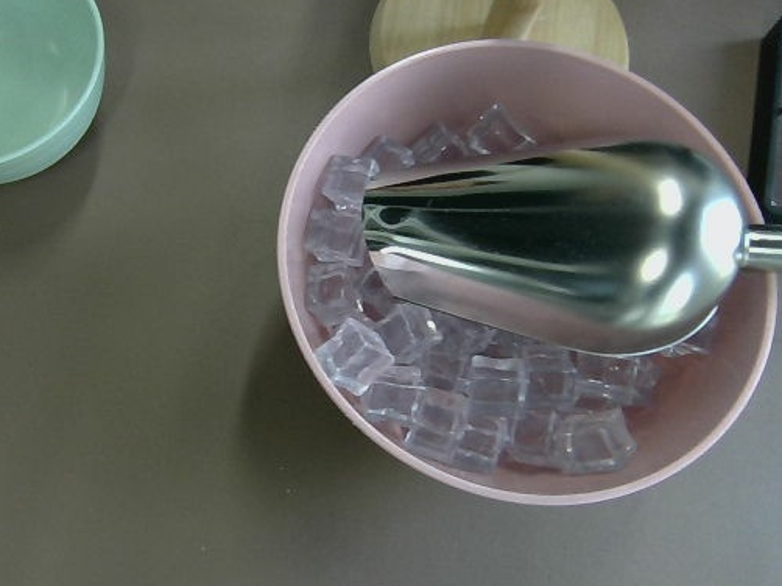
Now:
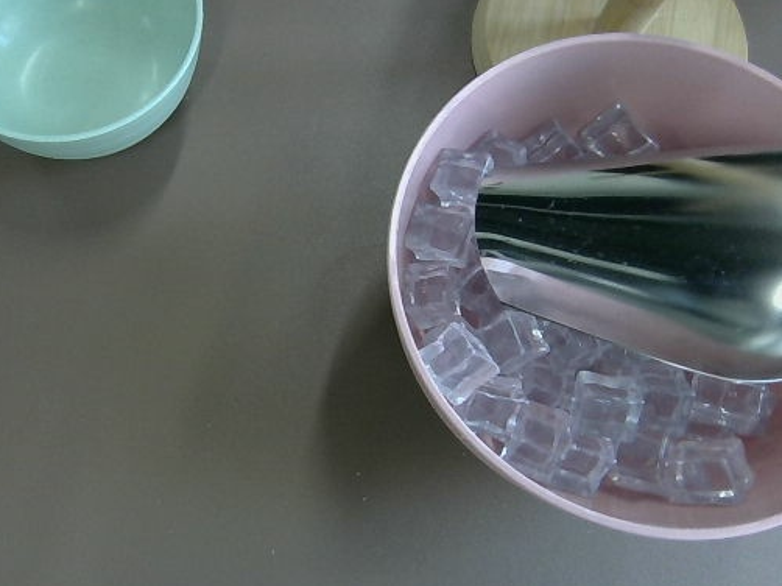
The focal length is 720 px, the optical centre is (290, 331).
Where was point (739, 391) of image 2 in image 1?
[620, 366]
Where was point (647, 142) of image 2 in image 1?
[525, 139]
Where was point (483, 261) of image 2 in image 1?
[374, 259]
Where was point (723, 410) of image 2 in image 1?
[606, 384]
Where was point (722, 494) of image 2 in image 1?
[606, 463]
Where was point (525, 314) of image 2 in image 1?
[418, 306]
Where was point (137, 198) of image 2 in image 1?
[56, 219]
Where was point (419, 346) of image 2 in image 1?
[319, 342]
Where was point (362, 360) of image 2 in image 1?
[279, 361]
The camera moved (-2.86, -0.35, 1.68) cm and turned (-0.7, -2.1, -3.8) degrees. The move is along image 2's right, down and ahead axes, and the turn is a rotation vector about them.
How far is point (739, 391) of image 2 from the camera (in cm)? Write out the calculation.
Same point in image 1: (620, 366)
Lens distortion: small
Corrected for the turn = (620, 366) rotated by (0.7, 2.1, 3.8) degrees = (649, 381)
Parallax in x = 649 − 739 = -90 px
Pixels from centre = 649 − 290 = 359 px
Depth = (focal length × move right − pixels from centre × move ahead) ÷ parallax = (720 × (-2.86) − 359 × 1.68) ÷ (-90) = (-2059.2 − 603.12) ÷ (-90) = -2662.32 ÷ (-90) = 29.6 cm
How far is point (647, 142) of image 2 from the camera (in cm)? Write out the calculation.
Same point in image 1: (525, 139)
Lens distortion: small
Corrected for the turn = (525, 139) rotated by (0.7, 2.1, 3.8) degrees = (568, 144)
Parallax in x = 568 − 647 = -79 px
Pixels from centre = 568 − 290 = 278 px
Depth = (focal length × move right − pixels from centre × move ahead) ÷ parallax = (720 × (-2.86) − 278 × 1.68) ÷ (-79) = (-2059.2 − 467.04) ÷ (-79) = -2526.24 ÷ (-79) = 32.0 cm
